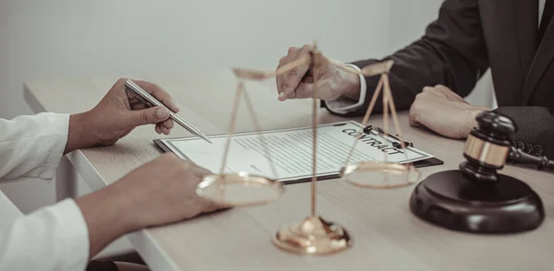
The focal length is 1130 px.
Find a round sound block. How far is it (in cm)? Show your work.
Position in the image: (476, 204)
Opposite edges: (411, 197), (544, 211)
Size in the image = √((544 - 411)² + (211 - 197)²) = 134 px
True size ≈ 13.5 cm
Depth = focal length × true size / size in the image = 1130 × 13.5 / 134 = 113.8 cm
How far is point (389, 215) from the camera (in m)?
1.174
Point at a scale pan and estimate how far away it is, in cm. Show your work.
Position in the image: (239, 189)
Opposite edges: (197, 188), (283, 191)
Size in the image = √((283 - 197)² + (191 - 188)²) = 86 px
True size ≈ 8.3 cm
Depth = focal length × true size / size in the image = 1130 × 8.3 / 86 = 109.1 cm
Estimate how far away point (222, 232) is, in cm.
112.5
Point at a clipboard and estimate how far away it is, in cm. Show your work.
Position in the image: (303, 180)
Opposite edges: (153, 141), (441, 163)
Size in the image = √((441 - 153)² + (163 - 141)²) = 289 px
True size ≈ 34.2 cm
Depth = focal length × true size / size in the image = 1130 × 34.2 / 289 = 133.7 cm
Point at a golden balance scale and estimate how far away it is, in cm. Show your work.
Position in the image: (272, 190)
Opposite edges: (222, 205), (392, 63)
Size in the image = √((392 - 222)² + (205 - 63)²) = 222 px
True size ≈ 21.5 cm
Depth = focal length × true size / size in the image = 1130 × 21.5 / 222 = 109.4 cm
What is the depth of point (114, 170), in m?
1.301
